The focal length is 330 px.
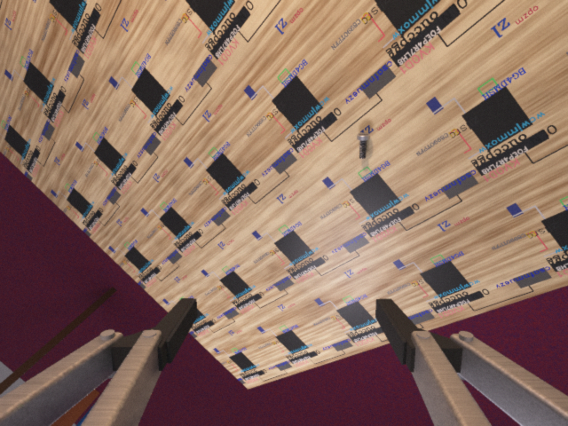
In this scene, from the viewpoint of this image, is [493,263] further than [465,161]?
Yes

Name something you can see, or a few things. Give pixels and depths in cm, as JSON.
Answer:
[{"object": "bolt", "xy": [363, 143], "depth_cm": 38.4}]

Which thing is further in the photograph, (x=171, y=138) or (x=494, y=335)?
(x=494, y=335)

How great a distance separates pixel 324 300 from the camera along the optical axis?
1.756 feet

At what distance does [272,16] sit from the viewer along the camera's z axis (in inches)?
14.28

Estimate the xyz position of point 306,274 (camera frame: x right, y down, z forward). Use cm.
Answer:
(3.5, 9.7, 52.2)

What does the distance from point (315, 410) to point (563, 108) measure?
2048 millimetres

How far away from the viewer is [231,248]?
55.1 centimetres

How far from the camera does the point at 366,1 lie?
328 mm

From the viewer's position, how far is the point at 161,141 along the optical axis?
0.494 meters

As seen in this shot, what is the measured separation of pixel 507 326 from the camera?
1252mm

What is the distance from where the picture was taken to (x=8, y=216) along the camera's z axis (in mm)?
2064

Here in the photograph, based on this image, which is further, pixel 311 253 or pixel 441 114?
pixel 311 253

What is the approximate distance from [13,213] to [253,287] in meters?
2.159

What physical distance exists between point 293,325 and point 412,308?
0.683ft

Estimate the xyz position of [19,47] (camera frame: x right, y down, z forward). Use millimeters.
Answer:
(-397, -249, 501)

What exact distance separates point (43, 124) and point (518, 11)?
67.0cm

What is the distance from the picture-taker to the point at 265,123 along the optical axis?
42.5cm
